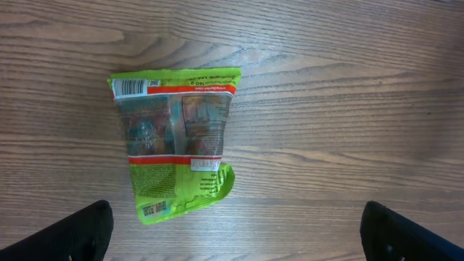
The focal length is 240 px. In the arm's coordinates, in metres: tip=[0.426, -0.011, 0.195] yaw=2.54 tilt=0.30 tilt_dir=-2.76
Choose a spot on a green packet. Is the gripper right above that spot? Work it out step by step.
Green packet: pixel (172, 101)
Where the gripper would land: (207, 134)
Gap right in the picture ≈ -0.035 m
Gap up in the picture ≈ 0.031 m
Picture right, in the arm's axes = (cos(yaw), sin(yaw)) = (cos(2.54), sin(2.54)) = (-0.824, 0.566)
Picture up, in the arm's axes = (-sin(yaw), cos(yaw)) = (-0.566, -0.824)
Move = gap right × picture right + gap up × picture up = -0.035 × (-0.824, 0.566) + 0.031 × (-0.566, -0.824) = (0.011, -0.045) m
Goal = tip + move = (0.426, -0.011) + (0.011, -0.045) = (0.437, -0.056) m
Distance to move = √(0.011² + (-0.045)²) = 0.046 m
Lined up (within 0.02 m)? 0.046 ≥ 0.02, so no
